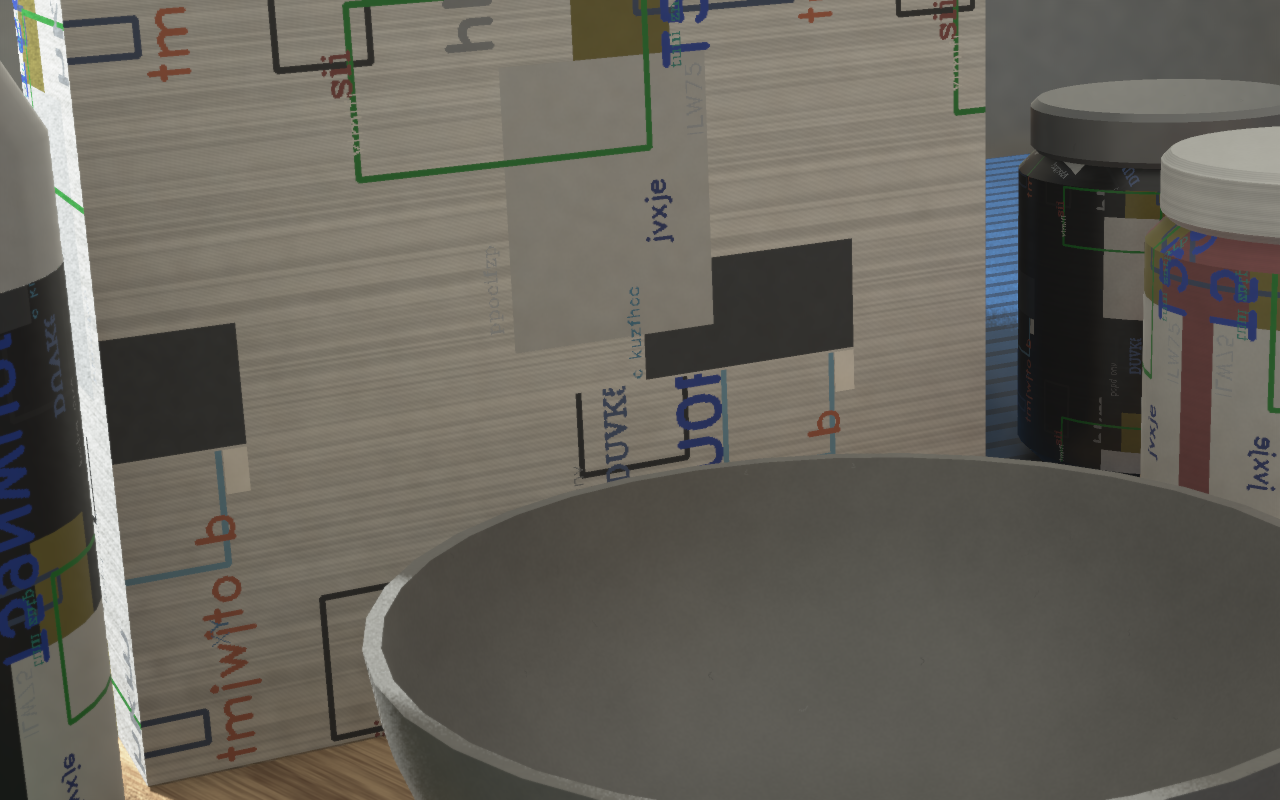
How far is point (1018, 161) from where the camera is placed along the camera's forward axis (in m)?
1.157

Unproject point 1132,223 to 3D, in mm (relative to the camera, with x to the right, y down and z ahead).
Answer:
(133, -48, 588)

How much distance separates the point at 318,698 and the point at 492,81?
0.134 m

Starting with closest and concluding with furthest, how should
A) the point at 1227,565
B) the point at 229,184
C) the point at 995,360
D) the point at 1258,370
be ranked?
1. the point at 1227,565
2. the point at 229,184
3. the point at 1258,370
4. the point at 995,360

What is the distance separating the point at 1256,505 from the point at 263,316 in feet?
0.697

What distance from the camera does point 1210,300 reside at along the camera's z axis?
461 mm

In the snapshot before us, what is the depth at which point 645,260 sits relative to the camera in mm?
469

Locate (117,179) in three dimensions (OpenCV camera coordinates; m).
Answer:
(-0.100, -0.042, 0.417)

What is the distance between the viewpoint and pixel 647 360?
475 mm

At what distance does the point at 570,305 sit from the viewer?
1.522ft

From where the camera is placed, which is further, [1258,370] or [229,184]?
[1258,370]

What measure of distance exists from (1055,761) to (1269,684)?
0.047 meters

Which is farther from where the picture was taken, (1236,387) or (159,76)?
(1236,387)

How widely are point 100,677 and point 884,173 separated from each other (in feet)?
0.708

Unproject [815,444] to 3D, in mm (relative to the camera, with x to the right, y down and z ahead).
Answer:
(40, 10, 498)

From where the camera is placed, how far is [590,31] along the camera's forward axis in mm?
452

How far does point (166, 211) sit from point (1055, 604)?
0.189 meters

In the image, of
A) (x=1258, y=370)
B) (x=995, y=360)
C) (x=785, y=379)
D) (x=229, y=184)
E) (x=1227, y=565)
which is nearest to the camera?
(x=1227, y=565)

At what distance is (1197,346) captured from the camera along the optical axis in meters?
0.466

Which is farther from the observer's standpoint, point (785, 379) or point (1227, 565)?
point (785, 379)

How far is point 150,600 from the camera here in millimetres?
439

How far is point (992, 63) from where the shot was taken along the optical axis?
1.182 m

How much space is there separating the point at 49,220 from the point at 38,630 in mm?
65
